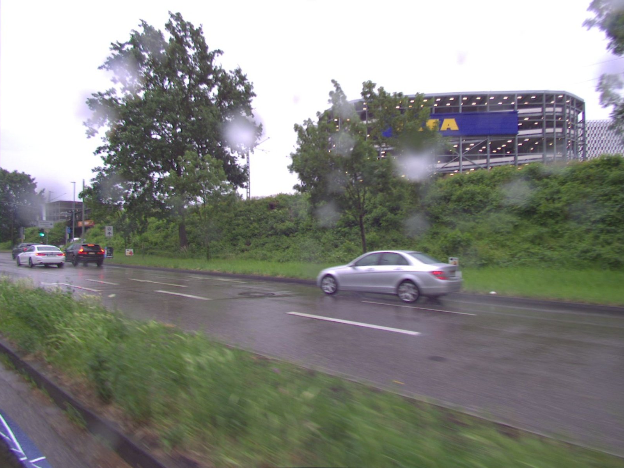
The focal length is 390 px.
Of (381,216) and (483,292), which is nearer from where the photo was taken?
(483,292)

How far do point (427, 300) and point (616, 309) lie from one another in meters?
4.51

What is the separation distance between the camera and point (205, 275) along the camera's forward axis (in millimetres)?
21431

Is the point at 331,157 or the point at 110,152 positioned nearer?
the point at 331,157

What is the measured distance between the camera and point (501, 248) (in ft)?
64.5

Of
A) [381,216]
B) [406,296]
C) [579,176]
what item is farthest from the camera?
[381,216]

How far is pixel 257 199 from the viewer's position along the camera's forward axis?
44.6m

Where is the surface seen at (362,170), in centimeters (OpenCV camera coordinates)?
(203, -249, 1567)

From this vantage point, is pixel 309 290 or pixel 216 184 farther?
pixel 216 184

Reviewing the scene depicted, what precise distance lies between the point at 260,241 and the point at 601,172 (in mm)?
24350

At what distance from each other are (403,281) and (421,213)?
17159 mm

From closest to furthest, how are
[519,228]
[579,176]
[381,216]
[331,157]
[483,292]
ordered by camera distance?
1. [483,292]
2. [331,157]
3. [519,228]
4. [579,176]
5. [381,216]

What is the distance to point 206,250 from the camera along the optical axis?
34.6m

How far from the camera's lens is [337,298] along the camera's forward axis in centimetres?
1588

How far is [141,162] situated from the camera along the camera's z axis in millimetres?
35478

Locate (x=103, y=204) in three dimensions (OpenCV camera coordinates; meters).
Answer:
(-20.74, -2.81, 38.83)

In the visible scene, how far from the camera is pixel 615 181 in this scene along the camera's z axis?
2068 cm

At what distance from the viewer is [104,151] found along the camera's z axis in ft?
105

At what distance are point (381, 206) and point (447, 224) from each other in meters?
6.90

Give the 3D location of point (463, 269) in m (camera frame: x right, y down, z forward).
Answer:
(3.78, 0.85, 9.70)

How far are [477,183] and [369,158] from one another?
479 inches

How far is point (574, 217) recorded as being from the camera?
19.8m

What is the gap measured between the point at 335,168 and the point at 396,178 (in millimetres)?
2973
